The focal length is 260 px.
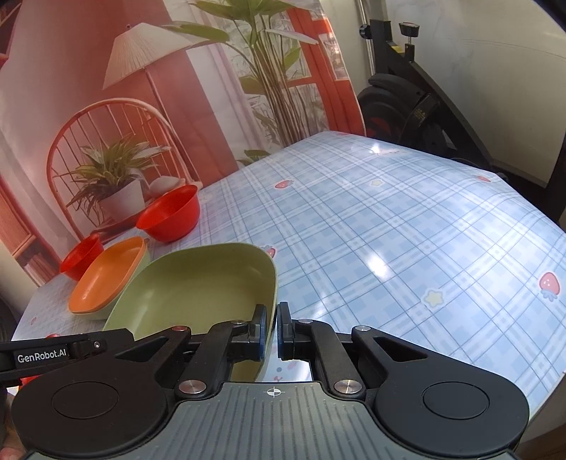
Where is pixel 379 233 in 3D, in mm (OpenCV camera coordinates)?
(108, -13, 250)

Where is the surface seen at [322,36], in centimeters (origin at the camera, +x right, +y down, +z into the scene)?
(13.7, -56.5, 53.2)

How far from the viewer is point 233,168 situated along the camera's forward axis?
703 mm

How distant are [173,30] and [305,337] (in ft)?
2.290

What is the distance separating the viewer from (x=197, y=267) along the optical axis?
209mm

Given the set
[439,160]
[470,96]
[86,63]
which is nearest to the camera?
[439,160]

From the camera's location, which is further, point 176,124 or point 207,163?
point 207,163

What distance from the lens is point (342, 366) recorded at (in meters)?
0.065

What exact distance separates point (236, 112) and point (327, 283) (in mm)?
560

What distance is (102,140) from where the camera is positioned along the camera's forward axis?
53.7 cm

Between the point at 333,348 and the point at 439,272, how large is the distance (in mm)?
165

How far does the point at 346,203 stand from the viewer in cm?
30.7

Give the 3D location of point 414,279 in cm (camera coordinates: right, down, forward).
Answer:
(11.8, 2.7, 19.4)

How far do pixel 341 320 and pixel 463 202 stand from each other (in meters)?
0.193

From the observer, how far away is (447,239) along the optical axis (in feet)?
0.684

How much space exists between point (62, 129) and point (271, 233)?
0.637 meters

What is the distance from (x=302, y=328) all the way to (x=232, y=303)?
0.097 m

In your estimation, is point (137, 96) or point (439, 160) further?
point (137, 96)

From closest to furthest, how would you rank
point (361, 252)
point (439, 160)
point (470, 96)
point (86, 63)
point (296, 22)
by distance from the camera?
point (361, 252) → point (439, 160) → point (86, 63) → point (296, 22) → point (470, 96)

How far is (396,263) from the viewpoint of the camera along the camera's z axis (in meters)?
0.213

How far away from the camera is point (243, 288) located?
189 millimetres

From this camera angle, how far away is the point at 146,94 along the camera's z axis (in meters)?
0.516

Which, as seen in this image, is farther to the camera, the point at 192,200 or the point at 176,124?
the point at 176,124
